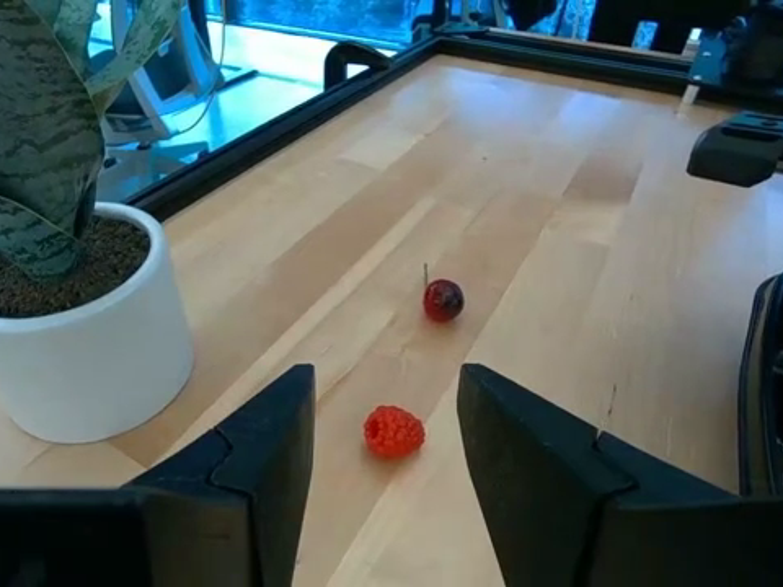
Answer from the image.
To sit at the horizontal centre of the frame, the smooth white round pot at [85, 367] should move right.
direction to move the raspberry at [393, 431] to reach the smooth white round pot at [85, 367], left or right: left
